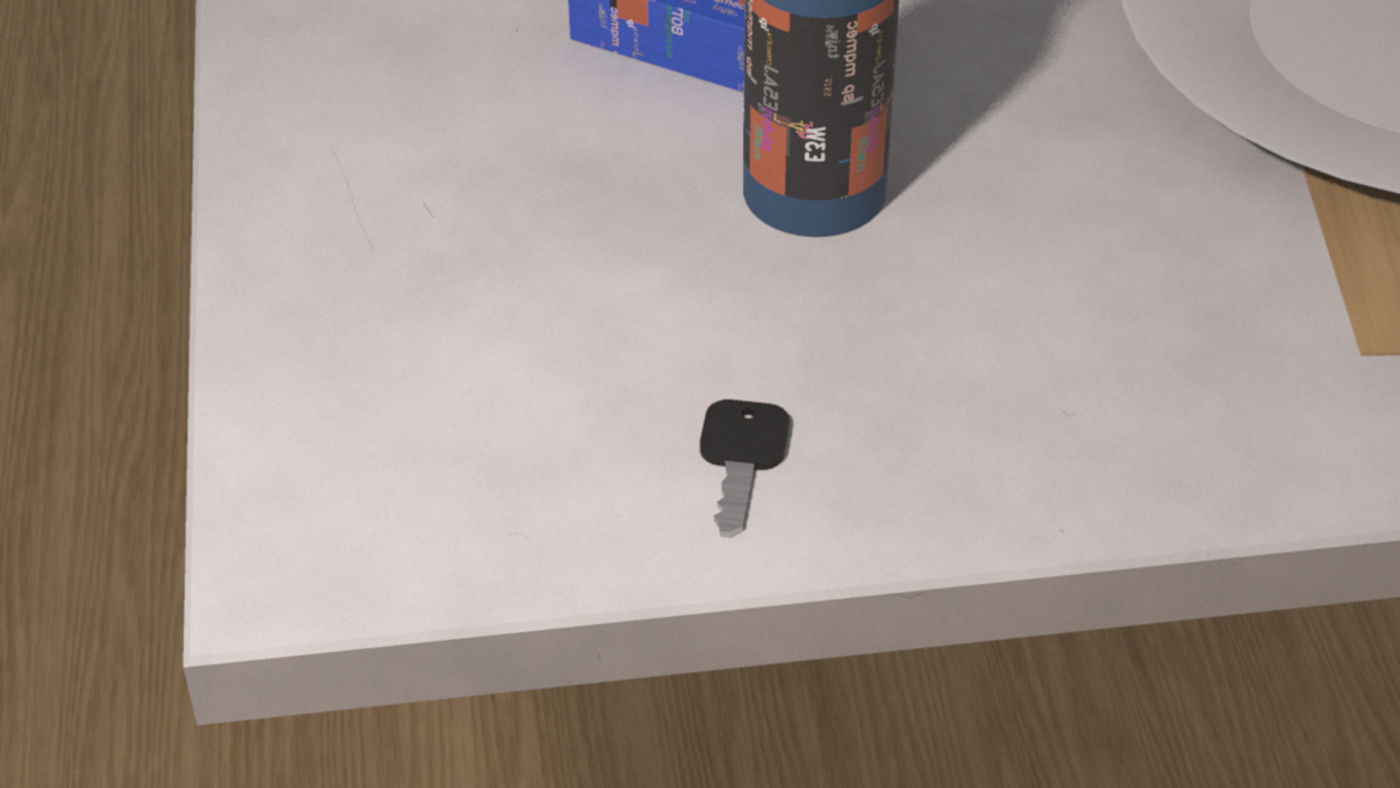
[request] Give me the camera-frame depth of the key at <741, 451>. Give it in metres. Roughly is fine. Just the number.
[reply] 0.7
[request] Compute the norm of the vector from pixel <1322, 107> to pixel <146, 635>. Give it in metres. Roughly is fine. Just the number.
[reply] 1.1
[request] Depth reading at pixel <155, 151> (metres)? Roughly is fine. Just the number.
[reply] 2.1
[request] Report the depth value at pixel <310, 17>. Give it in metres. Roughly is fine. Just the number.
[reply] 0.9
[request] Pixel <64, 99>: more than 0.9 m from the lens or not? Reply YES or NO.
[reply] YES.
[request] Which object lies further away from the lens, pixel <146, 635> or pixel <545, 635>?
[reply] pixel <146, 635>
